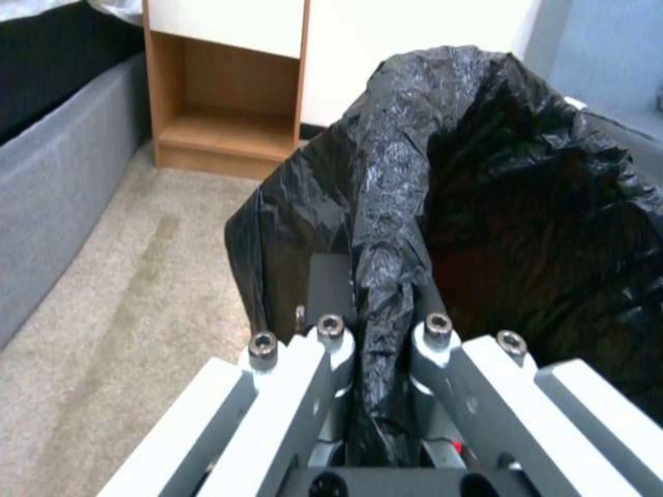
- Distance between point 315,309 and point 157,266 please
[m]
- Roughly 0.671 m in a straight line.
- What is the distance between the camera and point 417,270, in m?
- I'd estimate 0.104 m.
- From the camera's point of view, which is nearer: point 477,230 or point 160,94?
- It's point 477,230.
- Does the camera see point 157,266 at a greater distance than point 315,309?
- Yep.
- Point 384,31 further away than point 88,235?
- Yep.
